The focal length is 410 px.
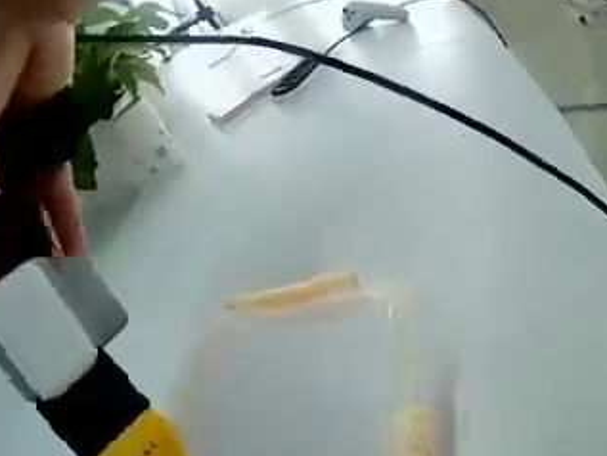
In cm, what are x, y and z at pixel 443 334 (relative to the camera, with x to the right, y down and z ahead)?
(7.6, 5.6, 20.5)

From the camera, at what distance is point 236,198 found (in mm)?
418

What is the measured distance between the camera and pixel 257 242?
1.130ft

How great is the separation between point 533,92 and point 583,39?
8.628 feet

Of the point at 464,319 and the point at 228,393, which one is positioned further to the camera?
the point at 228,393

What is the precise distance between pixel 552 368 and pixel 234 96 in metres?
0.67

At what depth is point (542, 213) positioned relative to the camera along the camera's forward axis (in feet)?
0.76

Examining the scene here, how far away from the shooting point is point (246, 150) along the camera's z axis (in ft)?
1.64

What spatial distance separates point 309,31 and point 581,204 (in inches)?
31.85

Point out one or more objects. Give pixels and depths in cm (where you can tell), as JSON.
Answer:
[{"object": "potted plant", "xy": [123, 79], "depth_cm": 52.2}, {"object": "black cable", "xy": [500, 140]}]

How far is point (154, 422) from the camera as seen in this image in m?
0.10

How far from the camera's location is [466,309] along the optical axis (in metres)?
0.21

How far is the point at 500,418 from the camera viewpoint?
0.518 ft

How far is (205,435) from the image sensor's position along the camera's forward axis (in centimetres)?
22.8

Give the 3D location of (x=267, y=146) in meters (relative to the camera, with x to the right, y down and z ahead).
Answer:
(-0.043, -0.098, 0.476)

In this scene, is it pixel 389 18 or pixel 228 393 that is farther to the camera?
pixel 389 18

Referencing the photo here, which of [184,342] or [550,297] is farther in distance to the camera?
[184,342]

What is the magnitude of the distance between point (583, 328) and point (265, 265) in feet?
0.75
